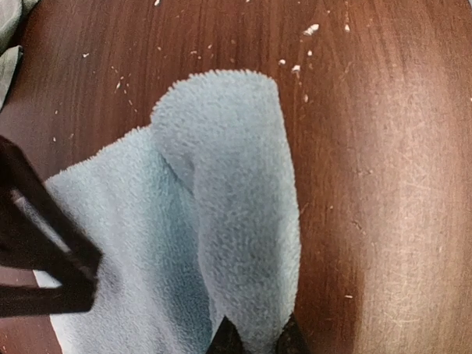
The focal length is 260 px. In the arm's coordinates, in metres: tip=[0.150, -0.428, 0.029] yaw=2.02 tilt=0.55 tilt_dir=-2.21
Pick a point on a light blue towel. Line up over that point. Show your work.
Light blue towel: at (186, 203)
Spot straight below the gripper: (270, 305)
Error right in the image ≈ -0.031 m
Error up in the image ≈ 0.046 m
Image right, in the arm's axes = (cos(yaw), sin(yaw)) = (cos(2.02), sin(2.02)) = (-0.434, 0.901)
Image up, in the arm's axes = (-sin(yaw), cos(yaw)) = (-0.901, -0.434)
Move = error right × image right + error up × image up = -0.031 × (-0.434, 0.901) + 0.046 × (-0.901, -0.434) = (-0.028, -0.048) m
New position = tip + move = (0.150, -0.428) + (-0.028, -0.048) = (0.122, -0.476) m
Length of the move = √((-0.028)² + (-0.048)²) = 0.056 m
Lined up before moving (within 0.02 m)? 0.056 ≥ 0.02, so no
